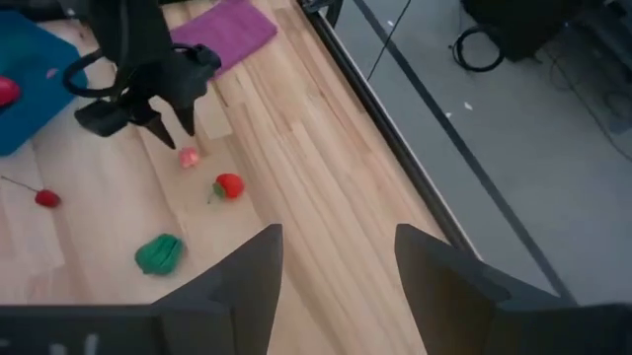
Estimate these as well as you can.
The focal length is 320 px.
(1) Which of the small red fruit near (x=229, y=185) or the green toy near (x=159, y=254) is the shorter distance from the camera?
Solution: the green toy
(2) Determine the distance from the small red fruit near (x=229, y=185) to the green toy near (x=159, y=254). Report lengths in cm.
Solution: 13.1 cm
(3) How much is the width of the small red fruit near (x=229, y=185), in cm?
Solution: 4.4 cm
